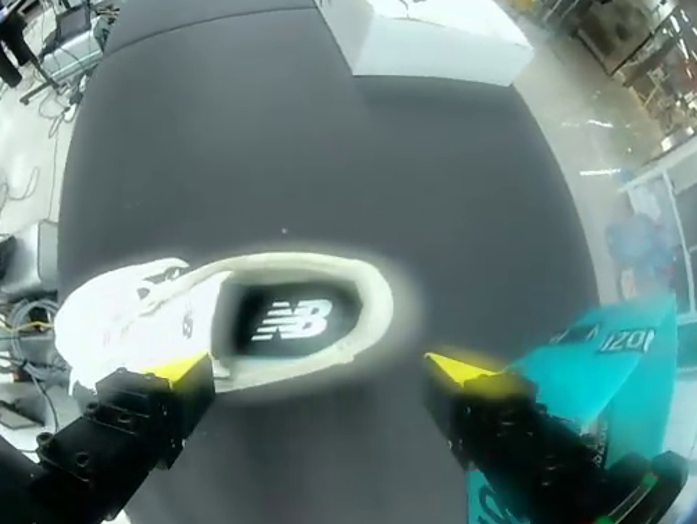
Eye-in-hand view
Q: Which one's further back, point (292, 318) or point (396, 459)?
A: Point (396, 459)
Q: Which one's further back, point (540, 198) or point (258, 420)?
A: Point (540, 198)
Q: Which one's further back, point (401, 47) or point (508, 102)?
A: Point (508, 102)
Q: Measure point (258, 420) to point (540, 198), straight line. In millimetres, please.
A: 432mm
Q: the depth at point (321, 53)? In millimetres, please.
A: 318mm
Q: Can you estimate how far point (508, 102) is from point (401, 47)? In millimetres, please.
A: 217mm
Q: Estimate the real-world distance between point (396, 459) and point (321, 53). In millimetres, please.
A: 485mm
